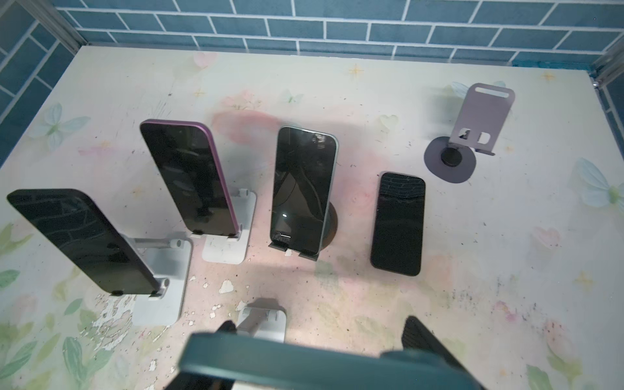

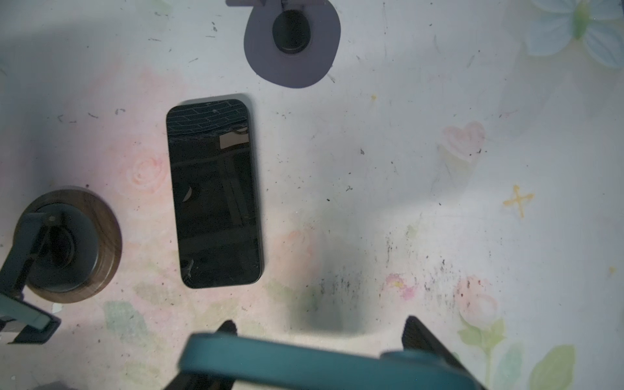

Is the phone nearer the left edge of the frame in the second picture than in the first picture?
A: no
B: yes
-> B
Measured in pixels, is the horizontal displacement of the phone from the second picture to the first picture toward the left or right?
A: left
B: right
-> B
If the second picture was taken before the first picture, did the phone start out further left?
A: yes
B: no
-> A
